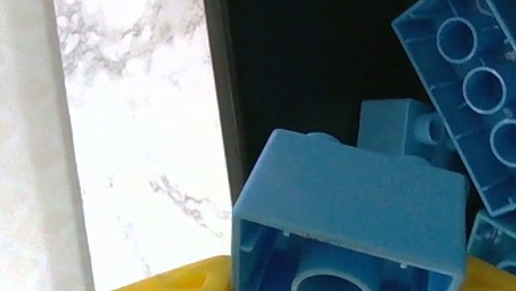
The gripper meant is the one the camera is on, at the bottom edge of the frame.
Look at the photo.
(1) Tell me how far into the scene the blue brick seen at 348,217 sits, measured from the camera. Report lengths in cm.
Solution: 6.9
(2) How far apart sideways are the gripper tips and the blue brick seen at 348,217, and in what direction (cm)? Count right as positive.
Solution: 0.2
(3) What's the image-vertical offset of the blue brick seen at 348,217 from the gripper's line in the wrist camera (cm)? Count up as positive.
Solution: 2.6
